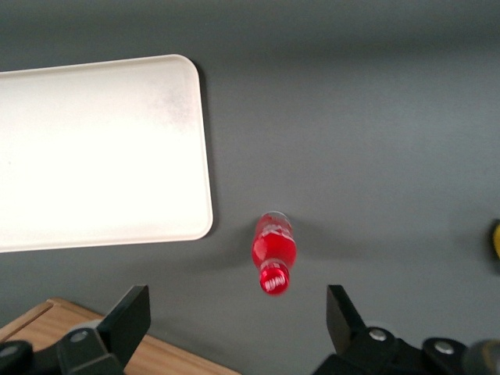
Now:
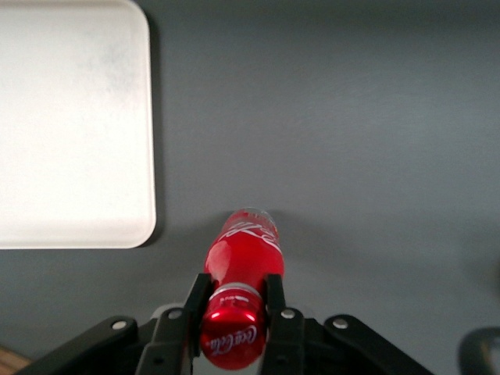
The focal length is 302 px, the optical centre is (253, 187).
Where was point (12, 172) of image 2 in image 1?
[105, 189]
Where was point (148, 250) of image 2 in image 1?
[208, 240]
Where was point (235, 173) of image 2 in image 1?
[270, 177]
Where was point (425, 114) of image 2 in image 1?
[415, 121]
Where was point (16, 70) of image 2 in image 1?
[103, 114]
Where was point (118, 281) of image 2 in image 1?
[187, 265]
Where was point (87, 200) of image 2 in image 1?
[160, 206]
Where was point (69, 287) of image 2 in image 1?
[151, 271]
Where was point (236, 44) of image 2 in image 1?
[264, 80]
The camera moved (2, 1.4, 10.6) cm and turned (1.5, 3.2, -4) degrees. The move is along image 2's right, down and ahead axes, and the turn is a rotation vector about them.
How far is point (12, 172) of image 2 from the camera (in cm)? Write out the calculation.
Match in image 1: (105, 189)
Lens distortion: small
With the camera's turn undone = (105, 189) rotated by (-1.5, -3.2, 4) degrees = (83, 186)
Shift in x = 83 - 12 = 71 px
Pixels from centre = 83 - 253 = -170 px
Depth = (focal length × move right - pixels from centre × move ahead) / shift = (302 × 2 - (-170) × 10.6) / 71 = (604 - (-1802)) / 71 = 2406 / 71 = 33.9 cm
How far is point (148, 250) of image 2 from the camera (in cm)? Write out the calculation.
Match in image 1: (208, 240)
Lens distortion: small
With the camera's turn undone = (208, 240) rotated by (-1.5, -3.2, 4) degrees = (186, 245)
Shift in x = 186 - 148 = 38 px
Pixels from centre = 186 - 253 = -67 px
Depth = (focal length × move right - pixels from centre × move ahead) / shift = (302 × 2 - (-67) × 10.6) / 38 = (604 - (-710.2)) / 38 = 1314.2 / 38 = 34.6 cm
